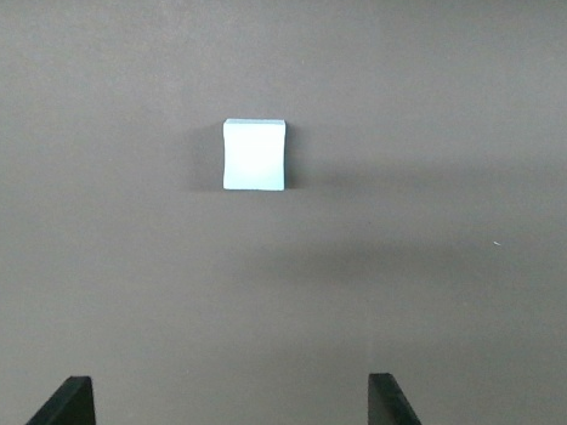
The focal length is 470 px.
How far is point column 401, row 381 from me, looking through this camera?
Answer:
56.8 centimetres
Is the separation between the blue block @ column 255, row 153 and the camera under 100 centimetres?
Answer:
Yes
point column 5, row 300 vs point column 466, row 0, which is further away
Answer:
Point column 5, row 300
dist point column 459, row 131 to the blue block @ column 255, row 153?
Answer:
21.5 centimetres
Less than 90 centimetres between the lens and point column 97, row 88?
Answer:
Yes
